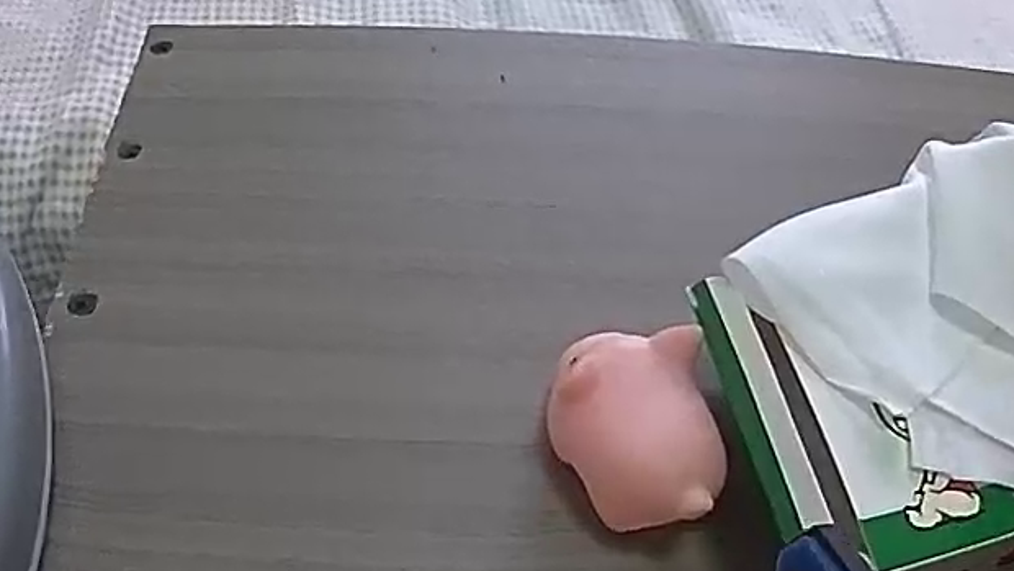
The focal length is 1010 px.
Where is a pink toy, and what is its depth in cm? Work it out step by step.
Pixel: (628, 422)
Edge pixels: (551, 446), (712, 413)
Span in pixels = sqrt((712 - 551)^2 + (446 - 413)^2) = 164 px
Actual span: about 3.5 cm
Distance from the camera = focal length * actual span / span in pixels = 1010 * 3.5 / 164 = 21.6 cm
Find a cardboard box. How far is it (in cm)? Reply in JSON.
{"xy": [830, 467], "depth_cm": 17.7}
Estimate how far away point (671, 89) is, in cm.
30.4
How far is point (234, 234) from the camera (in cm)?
26.8
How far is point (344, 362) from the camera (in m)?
0.241
